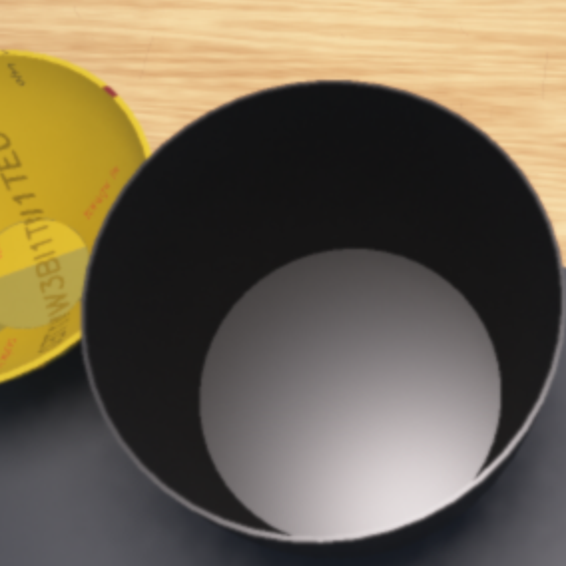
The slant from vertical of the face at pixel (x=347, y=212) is 10°.
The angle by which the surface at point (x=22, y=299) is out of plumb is 90°.
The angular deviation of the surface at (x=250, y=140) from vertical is 1°.
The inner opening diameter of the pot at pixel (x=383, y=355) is 0.13 m.
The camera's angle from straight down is 22°.
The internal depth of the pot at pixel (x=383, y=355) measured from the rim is 0.11 m.
